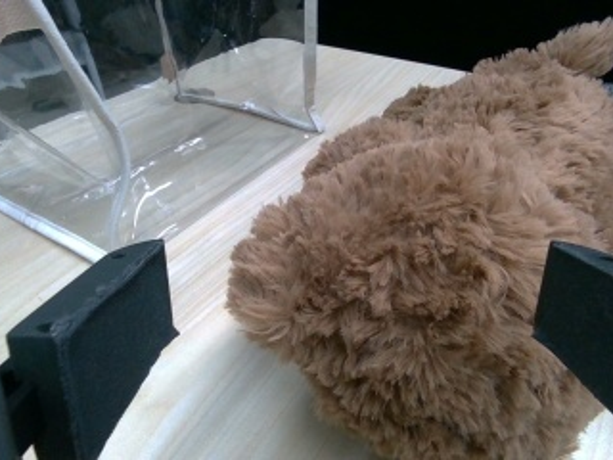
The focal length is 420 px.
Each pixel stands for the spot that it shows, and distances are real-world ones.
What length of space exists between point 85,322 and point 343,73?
53.8cm

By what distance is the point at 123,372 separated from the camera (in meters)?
0.074

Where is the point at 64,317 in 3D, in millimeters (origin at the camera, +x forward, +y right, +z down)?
(61, -35, 13)

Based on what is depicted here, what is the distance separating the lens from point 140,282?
3.10 inches

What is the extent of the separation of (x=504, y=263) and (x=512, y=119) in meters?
0.106

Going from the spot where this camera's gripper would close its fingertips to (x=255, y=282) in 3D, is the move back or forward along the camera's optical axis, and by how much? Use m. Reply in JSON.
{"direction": "forward", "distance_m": 0.038}

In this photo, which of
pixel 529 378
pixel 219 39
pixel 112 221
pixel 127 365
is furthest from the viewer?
pixel 219 39

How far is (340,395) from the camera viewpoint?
0.136 metres

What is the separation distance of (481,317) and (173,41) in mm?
442

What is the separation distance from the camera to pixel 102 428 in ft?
0.220

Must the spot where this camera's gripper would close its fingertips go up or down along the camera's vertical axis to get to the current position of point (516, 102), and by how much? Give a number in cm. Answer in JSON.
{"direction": "up", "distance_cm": 6.9}

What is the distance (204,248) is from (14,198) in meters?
0.185

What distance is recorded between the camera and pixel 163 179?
366 millimetres

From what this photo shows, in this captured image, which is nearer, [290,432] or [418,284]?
[418,284]

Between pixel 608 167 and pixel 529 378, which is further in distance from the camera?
pixel 608 167

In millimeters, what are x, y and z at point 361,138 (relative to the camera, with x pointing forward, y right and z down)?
(235, 31, -51)

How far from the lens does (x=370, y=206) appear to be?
135 mm

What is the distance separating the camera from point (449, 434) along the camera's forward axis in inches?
4.95

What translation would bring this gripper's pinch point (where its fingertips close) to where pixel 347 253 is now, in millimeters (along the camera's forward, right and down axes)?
(16, 1, 0)

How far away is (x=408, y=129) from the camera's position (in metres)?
0.221

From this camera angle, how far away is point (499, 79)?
21.7 centimetres

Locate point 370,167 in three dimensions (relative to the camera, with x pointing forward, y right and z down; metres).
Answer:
(0.148, 0.023, -0.022)

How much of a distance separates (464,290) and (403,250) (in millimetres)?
21

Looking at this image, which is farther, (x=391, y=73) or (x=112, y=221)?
(x=391, y=73)

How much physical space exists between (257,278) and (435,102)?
141mm

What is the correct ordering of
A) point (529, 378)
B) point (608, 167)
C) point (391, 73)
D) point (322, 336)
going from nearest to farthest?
point (529, 378)
point (322, 336)
point (608, 167)
point (391, 73)

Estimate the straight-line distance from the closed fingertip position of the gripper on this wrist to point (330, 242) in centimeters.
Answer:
2.2
